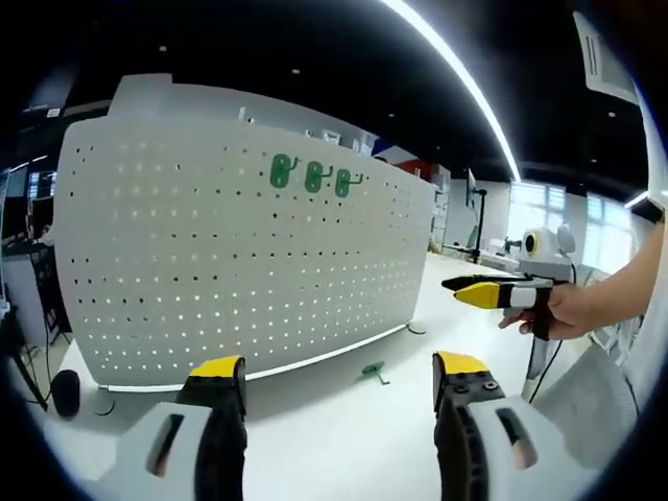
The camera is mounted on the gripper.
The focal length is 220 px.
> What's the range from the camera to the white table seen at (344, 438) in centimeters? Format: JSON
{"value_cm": 21.2}
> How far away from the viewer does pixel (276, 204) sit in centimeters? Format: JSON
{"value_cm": 27.1}
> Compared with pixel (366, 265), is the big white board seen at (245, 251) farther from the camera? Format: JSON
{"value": false}
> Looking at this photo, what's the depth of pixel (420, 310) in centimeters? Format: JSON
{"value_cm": 66.5}
